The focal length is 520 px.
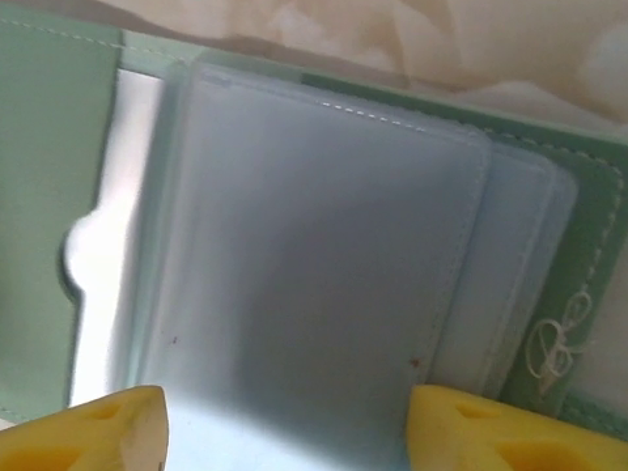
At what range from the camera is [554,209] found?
0.276 ft

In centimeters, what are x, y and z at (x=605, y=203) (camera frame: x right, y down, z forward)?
(4.6, -0.5, 8.3)

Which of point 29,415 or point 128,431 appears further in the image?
point 29,415

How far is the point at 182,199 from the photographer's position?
4.04 inches

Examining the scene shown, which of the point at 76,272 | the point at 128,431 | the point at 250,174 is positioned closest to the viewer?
the point at 128,431

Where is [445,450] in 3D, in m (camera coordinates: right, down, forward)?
(0.019, 0.031, 0.077)

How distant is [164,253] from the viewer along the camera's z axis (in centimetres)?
10.8

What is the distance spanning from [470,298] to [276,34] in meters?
0.061

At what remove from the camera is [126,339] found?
0.387ft

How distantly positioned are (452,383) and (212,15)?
86 mm

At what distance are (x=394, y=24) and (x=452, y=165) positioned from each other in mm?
28

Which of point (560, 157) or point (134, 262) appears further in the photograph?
point (134, 262)

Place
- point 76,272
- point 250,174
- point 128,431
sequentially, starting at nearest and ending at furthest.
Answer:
1. point 128,431
2. point 250,174
3. point 76,272

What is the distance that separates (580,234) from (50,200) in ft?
0.354

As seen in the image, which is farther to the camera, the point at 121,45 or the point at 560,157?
the point at 121,45

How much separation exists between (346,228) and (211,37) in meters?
0.049

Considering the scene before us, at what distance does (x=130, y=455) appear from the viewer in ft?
0.248

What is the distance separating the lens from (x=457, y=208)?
87mm

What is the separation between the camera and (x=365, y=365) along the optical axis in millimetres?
98

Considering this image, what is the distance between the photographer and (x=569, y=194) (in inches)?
3.28

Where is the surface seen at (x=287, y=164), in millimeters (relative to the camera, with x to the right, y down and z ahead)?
(-5, -13, 94)

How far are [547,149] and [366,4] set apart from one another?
0.133 ft

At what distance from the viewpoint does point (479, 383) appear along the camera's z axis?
0.093 meters
